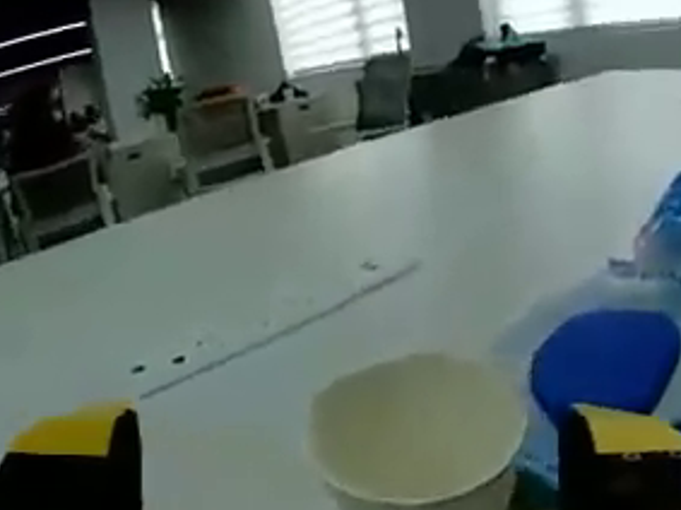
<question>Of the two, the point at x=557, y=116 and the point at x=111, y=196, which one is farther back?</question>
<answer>point at x=111, y=196</answer>
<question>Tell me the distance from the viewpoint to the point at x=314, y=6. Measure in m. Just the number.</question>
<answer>3.77</answer>
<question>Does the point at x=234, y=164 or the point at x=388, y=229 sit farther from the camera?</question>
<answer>point at x=234, y=164</answer>
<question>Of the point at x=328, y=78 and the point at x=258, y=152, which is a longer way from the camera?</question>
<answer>point at x=328, y=78</answer>
